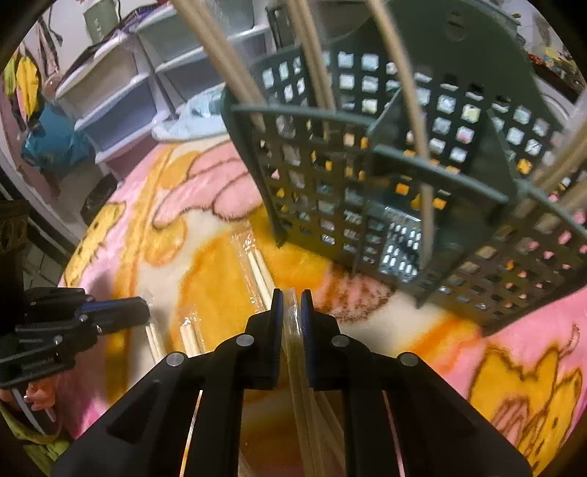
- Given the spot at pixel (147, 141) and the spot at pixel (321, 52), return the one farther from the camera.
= spot at pixel (147, 141)
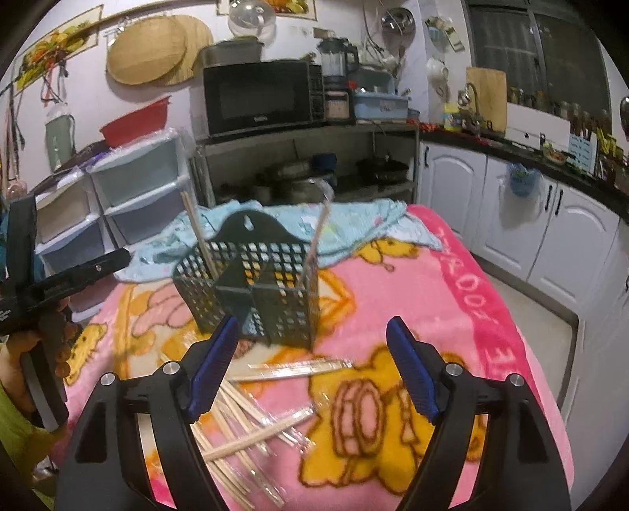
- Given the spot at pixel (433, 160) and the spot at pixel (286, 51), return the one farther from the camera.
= spot at pixel (433, 160)
